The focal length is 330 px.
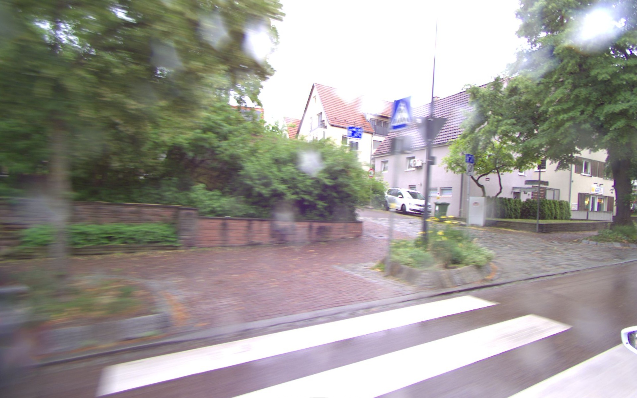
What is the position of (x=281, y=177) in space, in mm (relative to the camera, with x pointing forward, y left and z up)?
(9468, 1139, 676)

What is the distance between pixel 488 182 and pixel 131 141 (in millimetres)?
21969

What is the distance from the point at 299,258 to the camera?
771 centimetres

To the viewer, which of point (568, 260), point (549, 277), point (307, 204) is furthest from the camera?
point (307, 204)

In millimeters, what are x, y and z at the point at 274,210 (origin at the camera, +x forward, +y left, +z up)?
(9958, 1414, -270)

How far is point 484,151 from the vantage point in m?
19.2

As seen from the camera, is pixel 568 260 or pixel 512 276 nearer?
pixel 512 276

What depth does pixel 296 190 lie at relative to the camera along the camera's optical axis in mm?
9832

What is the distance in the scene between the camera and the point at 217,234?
28.6ft

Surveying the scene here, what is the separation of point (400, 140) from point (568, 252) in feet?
24.9

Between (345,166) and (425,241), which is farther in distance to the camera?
(345,166)

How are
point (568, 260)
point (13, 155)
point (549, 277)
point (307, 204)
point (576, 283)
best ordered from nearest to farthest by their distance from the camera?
point (576, 283) < point (549, 277) < point (13, 155) < point (568, 260) < point (307, 204)

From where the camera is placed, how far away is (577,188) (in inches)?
1112

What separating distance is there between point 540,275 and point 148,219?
9450mm

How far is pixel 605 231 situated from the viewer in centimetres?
1259

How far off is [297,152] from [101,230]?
212 inches

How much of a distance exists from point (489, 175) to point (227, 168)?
18.9 meters

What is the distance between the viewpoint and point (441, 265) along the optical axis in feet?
20.4

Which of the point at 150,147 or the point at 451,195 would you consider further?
the point at 451,195

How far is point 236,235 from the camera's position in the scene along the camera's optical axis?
8.93 m

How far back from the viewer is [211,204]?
28.5 feet

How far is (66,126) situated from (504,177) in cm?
2559

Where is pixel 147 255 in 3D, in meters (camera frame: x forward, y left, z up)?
(7.59, 4.04, -1.20)
